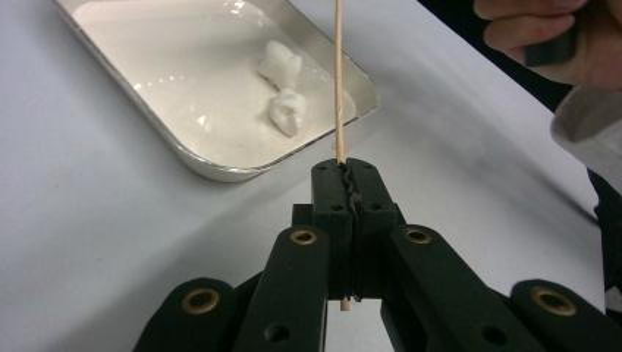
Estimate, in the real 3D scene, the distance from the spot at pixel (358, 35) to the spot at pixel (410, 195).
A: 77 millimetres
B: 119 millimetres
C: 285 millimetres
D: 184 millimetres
D

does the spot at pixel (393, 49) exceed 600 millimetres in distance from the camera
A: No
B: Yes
A

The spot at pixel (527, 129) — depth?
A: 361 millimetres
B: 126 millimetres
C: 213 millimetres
A

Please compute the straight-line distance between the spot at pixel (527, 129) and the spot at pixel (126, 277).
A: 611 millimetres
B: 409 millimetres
B

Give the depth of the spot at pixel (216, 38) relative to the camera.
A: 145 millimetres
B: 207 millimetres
B

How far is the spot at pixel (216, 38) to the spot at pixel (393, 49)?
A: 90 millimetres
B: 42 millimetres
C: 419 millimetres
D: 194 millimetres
D

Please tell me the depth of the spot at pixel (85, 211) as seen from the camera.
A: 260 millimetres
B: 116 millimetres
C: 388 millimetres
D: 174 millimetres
B

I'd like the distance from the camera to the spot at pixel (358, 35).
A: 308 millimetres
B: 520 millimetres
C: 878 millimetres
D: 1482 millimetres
A

